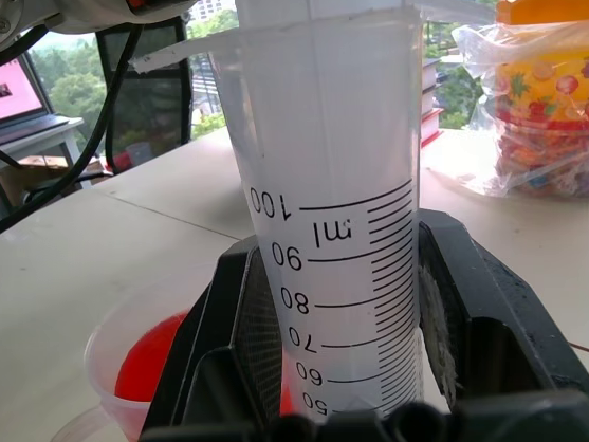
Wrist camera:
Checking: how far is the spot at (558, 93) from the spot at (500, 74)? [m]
Measured in 3D, the distance from the spot at (558, 93) to the spot at (500, 74) is 0.051 m.
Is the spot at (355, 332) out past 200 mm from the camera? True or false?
false
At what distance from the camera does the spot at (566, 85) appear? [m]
The depth of the spot at (566, 85) is 0.335 m.
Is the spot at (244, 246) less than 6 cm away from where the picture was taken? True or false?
false
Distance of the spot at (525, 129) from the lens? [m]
The spot at (525, 129) lies at roughly 0.373 m from the camera.
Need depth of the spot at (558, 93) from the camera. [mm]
The camera sees the spot at (558, 93) at a depth of 341 mm.
